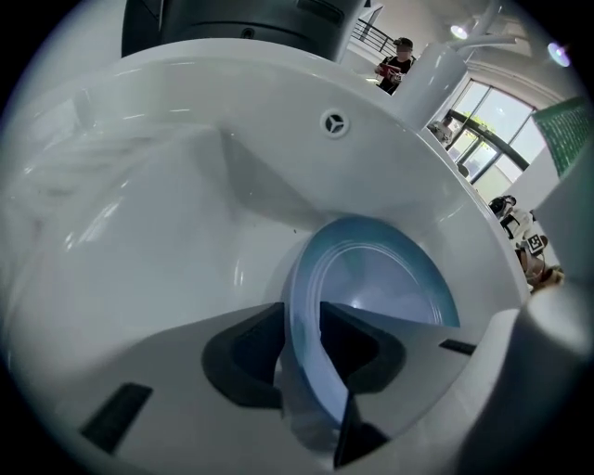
Input: distance from the spot at pixel x=401, y=147 to the spot at pixel x=339, y=109? Report lengths in cm. Digits only.
Output: 8.3
Input: Based on this photo, what's the distance between the spot at pixel x=379, y=174 and the spot at pixel x=381, y=157? Report lengths in cm. Digits only.
Output: 2.1
Input: Guess how far the spot at pixel x=381, y=157 is from the lens. Report lengths in cm. Digits only.
Output: 12.9
Input: How far does the camera sit from the spot at pixel x=256, y=159? Report lengths in cm. Digits only.
Output: 12.1
Input: The spot at pixel x=423, y=180 and the spot at pixel x=401, y=147: which one is nearer to the camera?
Output: spot at pixel x=401, y=147
Input: From where this photo was taken, how far away is the spot at pixel x=379, y=174? Report lengths in cm. Digits only.
Output: 14.3
Input: So how far away from us is the spot at pixel x=339, y=109 in this picture? Report lengths in cm. Digits only.
Output: 9.6
Input: Length of the straight line joining the spot at pixel x=293, y=180 and the spot at pixel x=423, y=180? Report lengths in cm. Digits only.
Output: 17.4
